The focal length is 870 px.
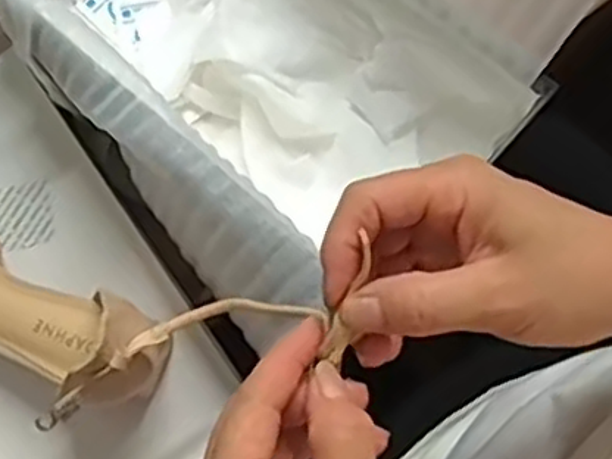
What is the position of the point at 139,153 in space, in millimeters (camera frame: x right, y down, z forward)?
(-88, -40, 449)

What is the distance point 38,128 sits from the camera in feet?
1.78

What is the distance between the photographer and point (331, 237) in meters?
0.33

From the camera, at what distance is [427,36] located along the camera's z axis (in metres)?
0.49

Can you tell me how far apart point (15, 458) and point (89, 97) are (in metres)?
0.21

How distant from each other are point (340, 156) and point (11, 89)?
21.5cm

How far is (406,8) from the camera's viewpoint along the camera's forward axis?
1.620 ft

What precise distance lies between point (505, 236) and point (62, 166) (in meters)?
0.32

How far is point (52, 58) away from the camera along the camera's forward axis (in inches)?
17.83

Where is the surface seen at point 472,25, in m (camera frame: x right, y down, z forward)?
(0.088, -0.109, 0.465)

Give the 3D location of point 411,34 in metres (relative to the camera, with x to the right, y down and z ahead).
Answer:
(0.059, -0.112, 0.497)

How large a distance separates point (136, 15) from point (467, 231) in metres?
0.31

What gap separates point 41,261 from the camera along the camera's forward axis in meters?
0.52

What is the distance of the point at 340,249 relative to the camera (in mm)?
323

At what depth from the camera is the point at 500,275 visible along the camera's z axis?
12.34 inches

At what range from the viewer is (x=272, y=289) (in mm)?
440
